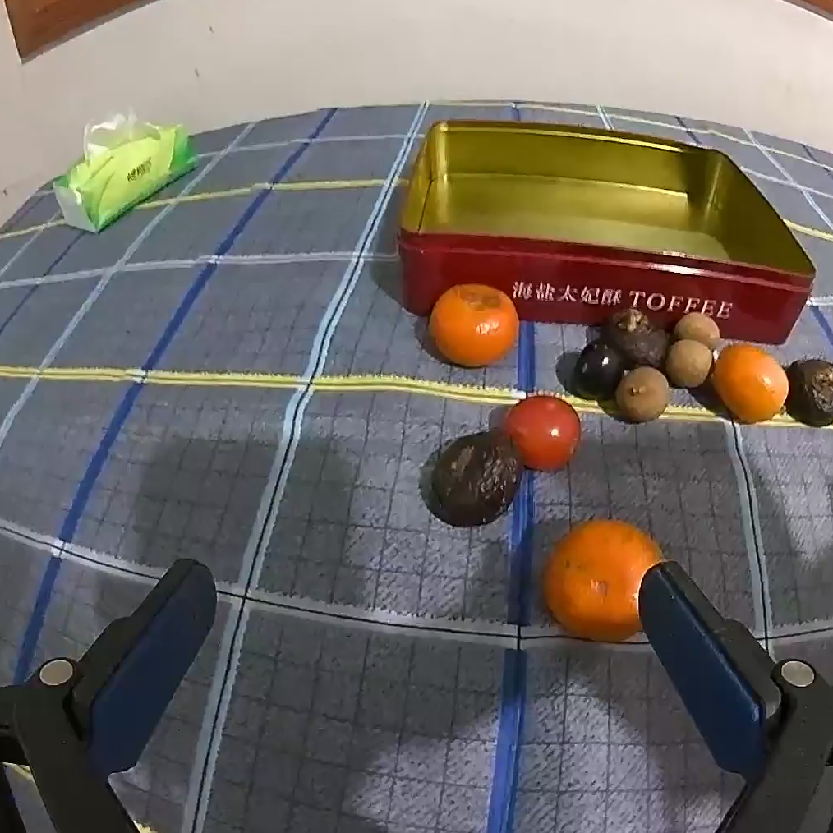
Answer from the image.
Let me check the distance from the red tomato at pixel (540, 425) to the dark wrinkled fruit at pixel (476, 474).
Close to 33 mm.

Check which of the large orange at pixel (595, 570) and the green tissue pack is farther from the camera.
The green tissue pack is the farther one.

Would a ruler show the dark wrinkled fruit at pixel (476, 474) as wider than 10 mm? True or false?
true

